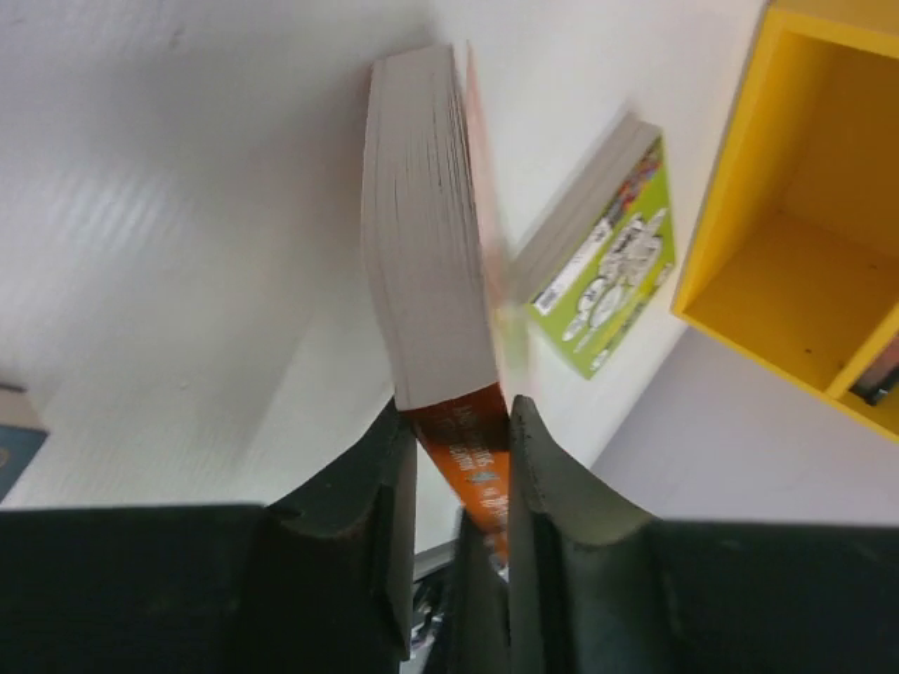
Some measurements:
Question: Is the blue book right of the gripper or left of it?
Answer: left

